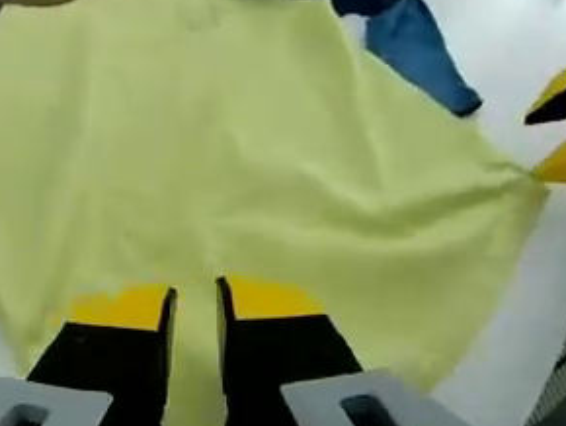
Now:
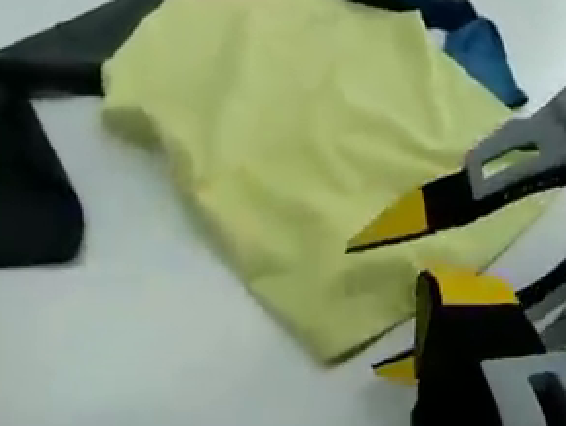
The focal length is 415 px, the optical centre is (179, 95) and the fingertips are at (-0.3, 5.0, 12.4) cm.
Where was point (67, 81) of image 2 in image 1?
out of view
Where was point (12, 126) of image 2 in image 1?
out of view
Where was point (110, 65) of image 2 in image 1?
out of view
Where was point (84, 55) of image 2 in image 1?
out of view
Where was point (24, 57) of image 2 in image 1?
out of view
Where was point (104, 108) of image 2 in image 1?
out of view
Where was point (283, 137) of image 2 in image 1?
[145, 227]
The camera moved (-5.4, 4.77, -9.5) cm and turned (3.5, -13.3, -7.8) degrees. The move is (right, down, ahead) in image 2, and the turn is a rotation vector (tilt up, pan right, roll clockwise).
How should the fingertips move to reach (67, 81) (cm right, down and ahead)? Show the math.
Match in image 1: out of view, so can't triangulate
Estimated depth ~ 33.1 cm
Right of the camera ~ -9.2 cm
Down from the camera ~ -1.2 cm
Offset = (right, down, depth) - fingertips = (-9.2, -1.2, 33.1) - (-0.3, 5.0, 12.4) = (-8.9, -6.2, 20.7) cm
If I closed now, would that point be between the fingertips? no
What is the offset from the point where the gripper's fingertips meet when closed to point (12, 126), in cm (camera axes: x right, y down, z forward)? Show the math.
Match in image 1: out of view, so can't triangulate
Estimated depth ~ 28.3 cm
Right of the camera ~ -12.1 cm
Down from the camera ~ 2.2 cm
Offset = (right, down, depth) - fingertips = (-12.1, 2.2, 28.3) - (-0.3, 5.0, 12.4) = (-11.8, -2.8, 15.9) cm
If I closed now, would that point be between the fingertips? no
